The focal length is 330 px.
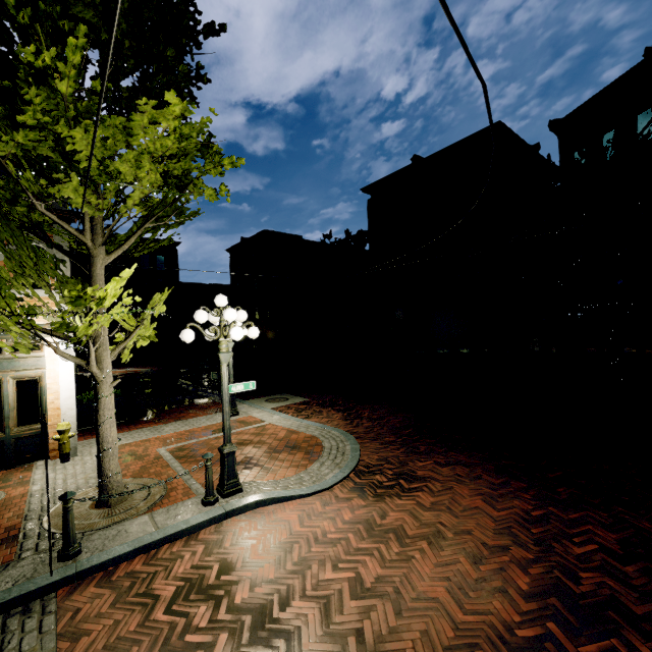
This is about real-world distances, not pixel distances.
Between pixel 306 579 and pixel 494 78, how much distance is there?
344ft

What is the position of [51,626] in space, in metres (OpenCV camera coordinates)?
(-3.01, 3.29, 3.58)

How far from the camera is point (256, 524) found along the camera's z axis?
5289 mm

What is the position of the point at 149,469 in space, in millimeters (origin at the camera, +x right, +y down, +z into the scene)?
(-4005, 3243, 7387)

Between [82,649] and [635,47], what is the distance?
326 feet

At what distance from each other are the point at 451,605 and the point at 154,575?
3696mm

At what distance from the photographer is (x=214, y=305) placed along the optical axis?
45156 mm

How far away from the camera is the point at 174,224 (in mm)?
6684

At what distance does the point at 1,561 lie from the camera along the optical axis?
451 centimetres

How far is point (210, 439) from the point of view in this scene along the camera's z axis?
9211 millimetres

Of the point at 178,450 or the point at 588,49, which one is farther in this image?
the point at 588,49

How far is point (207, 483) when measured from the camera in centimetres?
570

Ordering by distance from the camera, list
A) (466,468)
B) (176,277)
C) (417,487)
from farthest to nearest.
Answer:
(176,277), (466,468), (417,487)

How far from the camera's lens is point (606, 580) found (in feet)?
12.7

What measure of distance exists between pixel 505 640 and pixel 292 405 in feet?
34.6

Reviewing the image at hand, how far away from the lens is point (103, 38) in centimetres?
494

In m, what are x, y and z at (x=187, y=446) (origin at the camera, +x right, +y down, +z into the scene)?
(-3.68, 3.22, 8.70)

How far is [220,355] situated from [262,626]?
3.85m

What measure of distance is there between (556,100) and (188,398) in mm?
96109

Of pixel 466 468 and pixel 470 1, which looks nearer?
pixel 466 468

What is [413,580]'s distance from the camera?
4.00 m

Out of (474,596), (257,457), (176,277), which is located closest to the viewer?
(474,596)

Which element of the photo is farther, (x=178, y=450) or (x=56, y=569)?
(x=178, y=450)
